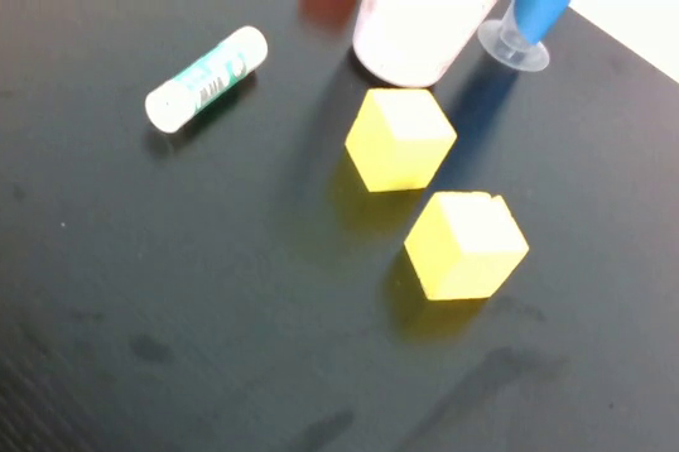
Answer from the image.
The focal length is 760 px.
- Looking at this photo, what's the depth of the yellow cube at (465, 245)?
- 332mm.
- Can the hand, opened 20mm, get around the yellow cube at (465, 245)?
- No.
